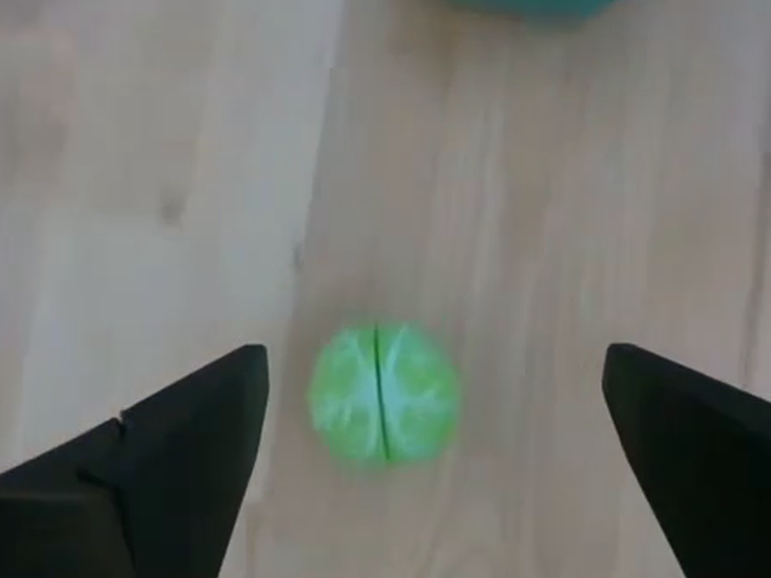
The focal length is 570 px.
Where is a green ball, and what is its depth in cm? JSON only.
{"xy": [382, 392], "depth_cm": 18.9}
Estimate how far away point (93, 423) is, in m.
0.202
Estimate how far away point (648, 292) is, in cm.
22.9
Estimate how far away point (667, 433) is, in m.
0.087
